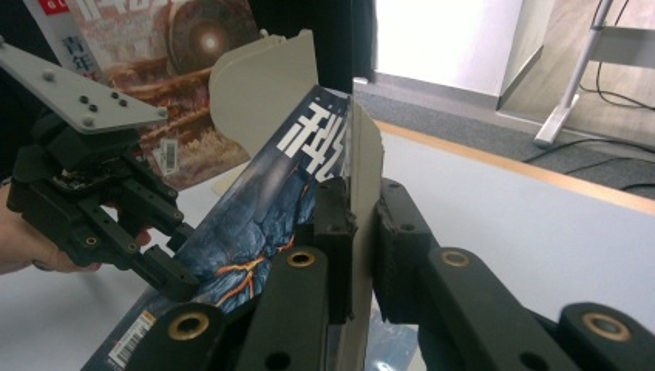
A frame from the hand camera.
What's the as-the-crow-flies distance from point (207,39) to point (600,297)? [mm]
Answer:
470
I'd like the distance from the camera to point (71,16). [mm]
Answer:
363
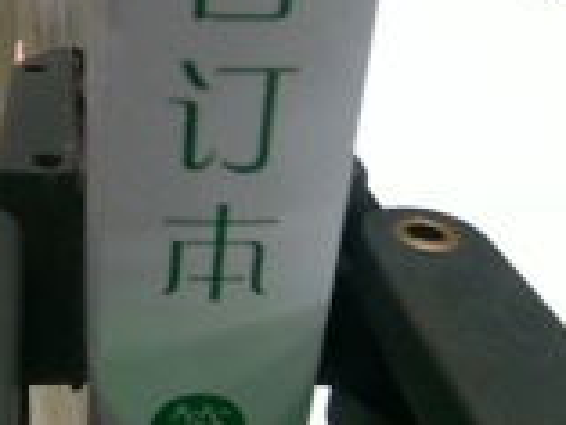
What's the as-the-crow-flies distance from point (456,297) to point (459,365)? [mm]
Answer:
10
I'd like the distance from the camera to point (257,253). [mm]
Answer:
69
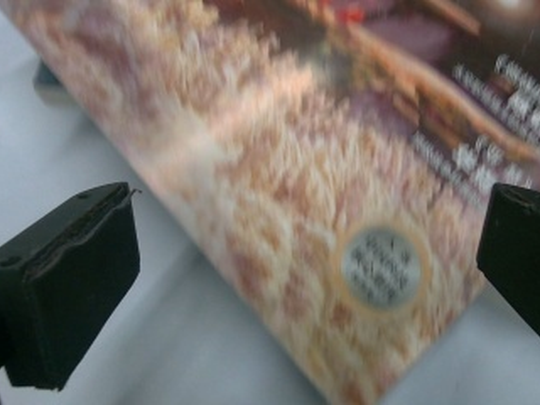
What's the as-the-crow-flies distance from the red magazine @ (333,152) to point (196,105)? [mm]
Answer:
47
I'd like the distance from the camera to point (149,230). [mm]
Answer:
131
